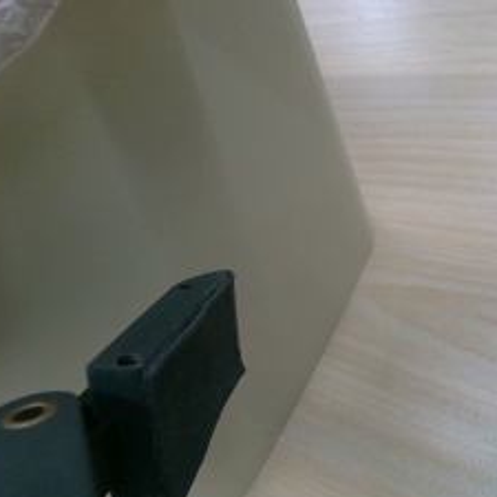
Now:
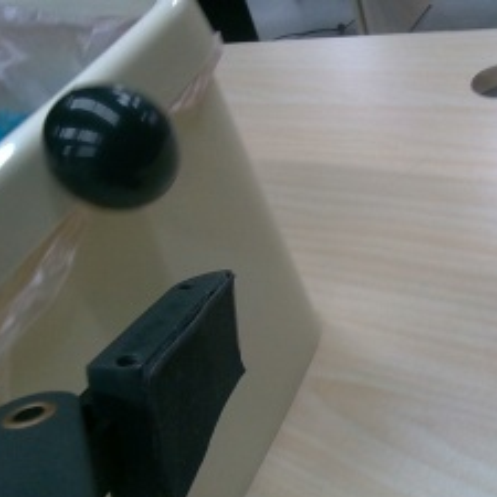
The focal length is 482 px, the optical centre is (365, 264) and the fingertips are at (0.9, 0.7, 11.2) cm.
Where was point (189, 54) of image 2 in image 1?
out of view
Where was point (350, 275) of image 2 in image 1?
[406, 178]
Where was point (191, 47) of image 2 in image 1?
out of view
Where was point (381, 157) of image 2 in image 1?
[433, 62]
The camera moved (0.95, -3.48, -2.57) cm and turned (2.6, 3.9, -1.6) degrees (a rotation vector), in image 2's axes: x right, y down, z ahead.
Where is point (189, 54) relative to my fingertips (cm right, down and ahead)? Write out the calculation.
Same point in image 1: out of view, so can't triangulate
Depth ≈ 13.0 cm
Right of the camera = (x − centre x) × depth / focal length = (189 − 365) × 13.0 / 482 = -4.7 cm
Down from the camera = (y − centre y) × depth / focal length = (54 − 264) × 13.0 / 482 = -5.7 cm
From the fingertips = (right, down, depth) − fingertips = (-4.7, -5.7, 13.0) − (0.9, 0.7, 11.2) = (-5.6, -6.4, 1.8) cm
Would closing now pinch that exact spot? no
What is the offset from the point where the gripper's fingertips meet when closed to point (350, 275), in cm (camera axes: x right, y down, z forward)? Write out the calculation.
Same point in image 1: (406, 178)
Lens distortion: small
With the camera's turn undone = (406, 178) rotated by (-2.6, -3.9, 1.6) degrees = (375, 201)
Shift in y = 201 − 275 = -74 px
Pixels from centre = 201 − 264 = -63 px
Depth = (focal length × move down − pixels from centre × move ahead) / shift = (482 × (-3.48) − (-63) × (-2.57)) / (-74) = (-1677.36 − 161.91) / (-74) = -1839.27 / (-74) = 24.9 cm
Right of the camera = (x − centre x) × depth / focal length = (350 − 365) × 24.9 / 482 = -0.8 cm
Down from the camera = (y − centre y) × depth / focal length = (275 − 264) × 24.9 / 482 = 0.6 cm
From the fingertips = (right, down, depth) − fingertips = (-0.8, 0.6, 24.9) − (0.9, 0.7, 11.2) = (-1.7, -0.1, 13.7) cm
Would closing now pinch that exact spot? no
